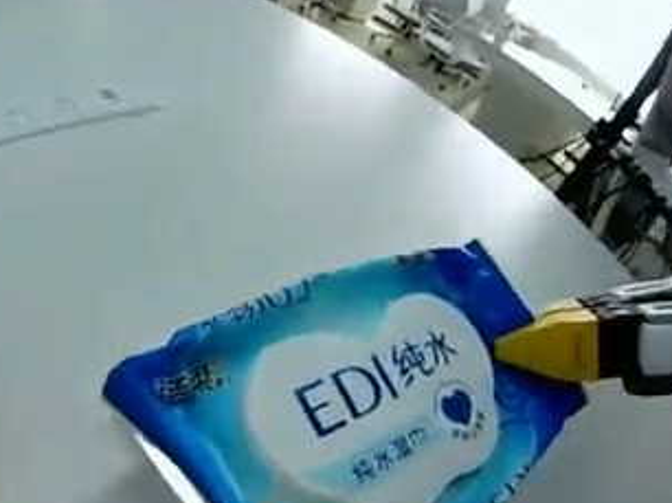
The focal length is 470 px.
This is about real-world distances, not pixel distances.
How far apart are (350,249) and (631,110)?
718mm

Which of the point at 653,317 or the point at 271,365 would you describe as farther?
the point at 653,317

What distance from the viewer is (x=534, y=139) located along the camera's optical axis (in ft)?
6.975

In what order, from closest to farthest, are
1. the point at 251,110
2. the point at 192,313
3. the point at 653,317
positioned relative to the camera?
the point at 653,317, the point at 192,313, the point at 251,110

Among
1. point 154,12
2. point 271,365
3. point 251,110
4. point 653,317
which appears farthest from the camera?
point 154,12

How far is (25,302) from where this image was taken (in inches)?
7.66

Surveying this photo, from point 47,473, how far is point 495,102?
7.998 ft

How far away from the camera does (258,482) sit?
113mm

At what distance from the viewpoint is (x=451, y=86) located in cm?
340.3

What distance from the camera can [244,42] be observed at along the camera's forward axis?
0.565 metres

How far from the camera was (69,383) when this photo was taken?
17.6 centimetres

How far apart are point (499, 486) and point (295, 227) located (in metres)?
0.215

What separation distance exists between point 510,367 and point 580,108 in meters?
1.964

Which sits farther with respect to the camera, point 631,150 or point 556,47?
point 556,47

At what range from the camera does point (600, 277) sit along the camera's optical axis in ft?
1.611

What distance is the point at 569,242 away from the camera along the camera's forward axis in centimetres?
51.8

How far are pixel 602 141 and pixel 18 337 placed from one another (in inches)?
32.11

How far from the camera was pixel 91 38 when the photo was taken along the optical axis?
441 millimetres

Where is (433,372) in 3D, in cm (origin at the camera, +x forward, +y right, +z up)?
(17.0, 3.8, -4.4)

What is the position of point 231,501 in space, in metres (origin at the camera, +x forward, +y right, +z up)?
(0.105, -0.026, -0.064)

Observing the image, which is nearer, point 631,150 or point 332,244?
point 332,244

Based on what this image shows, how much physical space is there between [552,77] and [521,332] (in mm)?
2297

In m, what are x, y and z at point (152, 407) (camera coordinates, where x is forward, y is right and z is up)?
(0.113, -0.049, -0.042)
